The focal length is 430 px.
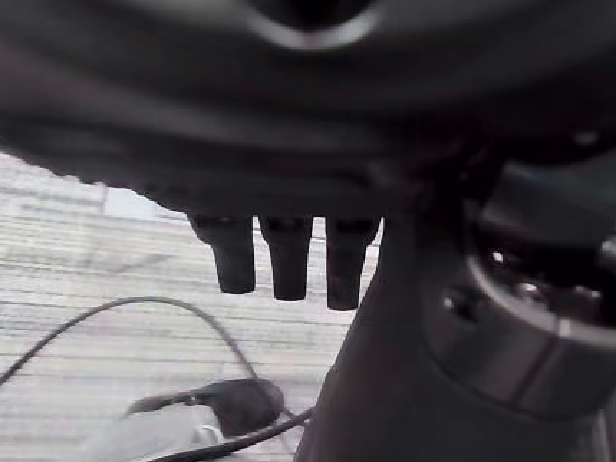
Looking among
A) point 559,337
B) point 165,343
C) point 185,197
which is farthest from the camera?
point 165,343

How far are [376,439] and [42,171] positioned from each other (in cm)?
67.4

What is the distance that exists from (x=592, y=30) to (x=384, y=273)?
41mm

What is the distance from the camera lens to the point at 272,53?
49mm

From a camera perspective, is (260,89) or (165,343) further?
(165,343)

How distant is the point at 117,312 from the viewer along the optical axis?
1.946ft

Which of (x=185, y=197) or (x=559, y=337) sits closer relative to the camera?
(x=559, y=337)

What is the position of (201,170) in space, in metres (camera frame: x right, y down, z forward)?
(-0.014, -0.008, 0.061)

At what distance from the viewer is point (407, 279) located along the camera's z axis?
0.213ft

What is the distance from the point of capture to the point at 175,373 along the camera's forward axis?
1.921 feet

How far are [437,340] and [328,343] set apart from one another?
23.70 inches

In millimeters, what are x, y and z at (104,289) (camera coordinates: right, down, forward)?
(-271, 80, 599)

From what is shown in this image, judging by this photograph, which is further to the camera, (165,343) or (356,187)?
(165,343)

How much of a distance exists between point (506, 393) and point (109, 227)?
2.104 feet

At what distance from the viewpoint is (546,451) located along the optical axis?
2.35 inches

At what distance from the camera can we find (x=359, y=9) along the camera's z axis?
1.80 inches

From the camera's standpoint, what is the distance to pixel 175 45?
4.9 centimetres

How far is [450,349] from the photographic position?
58mm

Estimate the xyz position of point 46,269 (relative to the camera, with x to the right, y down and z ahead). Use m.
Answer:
(-0.339, 0.052, 0.592)

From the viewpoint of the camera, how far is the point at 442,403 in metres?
0.062

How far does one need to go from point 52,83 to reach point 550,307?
6.6 cm

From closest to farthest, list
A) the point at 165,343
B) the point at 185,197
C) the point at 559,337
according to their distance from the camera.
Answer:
the point at 559,337 < the point at 185,197 < the point at 165,343

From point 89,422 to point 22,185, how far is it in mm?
324
